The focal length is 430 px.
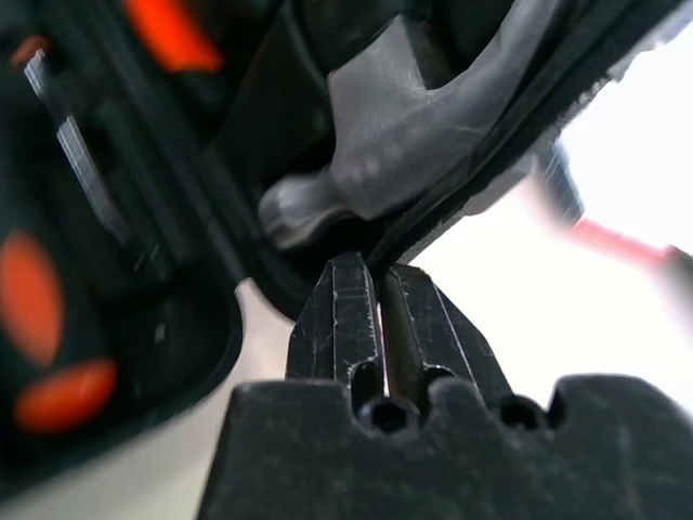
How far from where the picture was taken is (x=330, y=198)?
0.408 feet

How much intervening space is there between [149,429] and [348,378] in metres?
0.08

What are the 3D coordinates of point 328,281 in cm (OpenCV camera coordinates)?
(-0.3, 0.6, 9.1)

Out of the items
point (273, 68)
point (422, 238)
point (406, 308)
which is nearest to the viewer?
point (406, 308)

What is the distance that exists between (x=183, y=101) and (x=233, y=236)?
2.20 inches

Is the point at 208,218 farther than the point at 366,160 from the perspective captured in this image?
Yes

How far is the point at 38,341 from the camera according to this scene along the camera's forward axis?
0.10 metres

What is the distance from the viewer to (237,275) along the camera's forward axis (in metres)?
0.14

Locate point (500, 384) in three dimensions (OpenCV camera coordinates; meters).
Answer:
(0.024, 0.020, 0.065)

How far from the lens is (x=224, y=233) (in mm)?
142

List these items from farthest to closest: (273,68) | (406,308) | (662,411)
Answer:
(273,68)
(406,308)
(662,411)

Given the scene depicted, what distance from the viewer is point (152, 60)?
0.516 ft

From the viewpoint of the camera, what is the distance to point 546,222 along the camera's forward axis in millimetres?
309

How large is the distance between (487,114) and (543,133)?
1.3cm

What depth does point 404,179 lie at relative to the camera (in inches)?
4.04

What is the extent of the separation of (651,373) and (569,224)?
0.12m

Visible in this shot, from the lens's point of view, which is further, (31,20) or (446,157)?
(31,20)

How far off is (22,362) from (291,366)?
0.08 m

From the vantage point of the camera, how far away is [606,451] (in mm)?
50

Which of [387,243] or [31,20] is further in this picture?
[31,20]

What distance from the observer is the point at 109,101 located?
14.9cm

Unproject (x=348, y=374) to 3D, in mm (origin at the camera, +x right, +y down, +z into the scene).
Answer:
(1, 18, 63)

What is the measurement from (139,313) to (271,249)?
0.04 m
